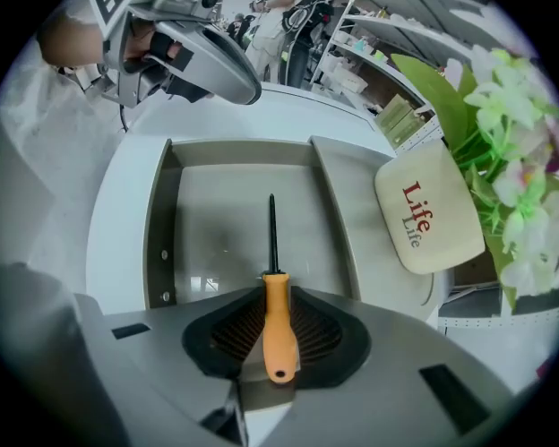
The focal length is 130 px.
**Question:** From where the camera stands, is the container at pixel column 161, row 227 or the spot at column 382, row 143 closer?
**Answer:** The container at pixel column 161, row 227, it seems.

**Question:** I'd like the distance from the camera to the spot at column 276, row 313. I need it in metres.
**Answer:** 0.102 metres from the camera.

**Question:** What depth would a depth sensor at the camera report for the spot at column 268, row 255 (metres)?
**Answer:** I'd estimate 0.122 metres.

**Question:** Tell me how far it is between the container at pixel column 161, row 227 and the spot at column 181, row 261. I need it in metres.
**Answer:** Around 0.033 metres, point to point.

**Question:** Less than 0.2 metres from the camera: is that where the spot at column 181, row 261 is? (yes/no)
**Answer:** yes

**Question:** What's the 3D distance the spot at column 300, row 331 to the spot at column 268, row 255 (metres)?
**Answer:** ~0.068 metres

